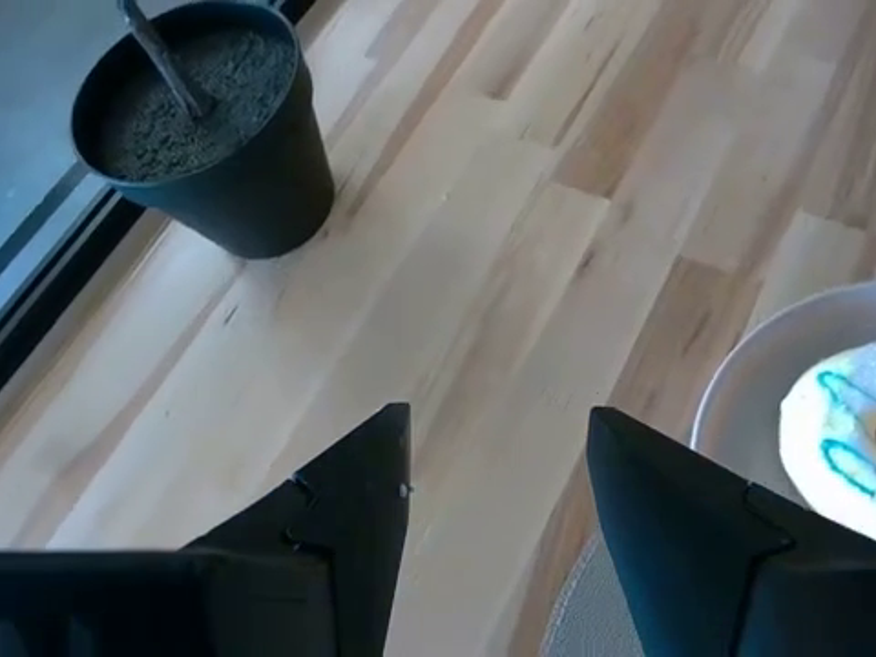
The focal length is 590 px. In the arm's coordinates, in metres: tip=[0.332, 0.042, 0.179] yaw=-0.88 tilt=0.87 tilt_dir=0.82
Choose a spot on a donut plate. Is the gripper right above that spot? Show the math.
Donut plate: pixel (727, 395)
Spot straight below the gripper: (541, 568)
Offset right in the picture ≈ 0.092 m
Offset up in the picture ≈ 0.072 m
Picture right, in the arm's axes = (cos(yaw), sin(yaw)) = (cos(-0.88), sin(-0.88)) = (0.637, -0.771)
Picture up, in the arm's axes = (-sin(yaw), cos(yaw)) = (0.771, 0.637)
Move = offset right * picture right + offset up * picture up = 0.092 * (0.637, -0.771) + 0.072 * (0.771, 0.637) = (0.114, -0.025) m
New position = tip + move = (0.332, 0.042) + (0.114, -0.025) = (0.446, 0.017) m
Length of the move = sqrt(0.114^2 + (-0.025)^2) = 0.117 m
Lined up (within 0.02 m)? 0.117 >= 0.02, so no
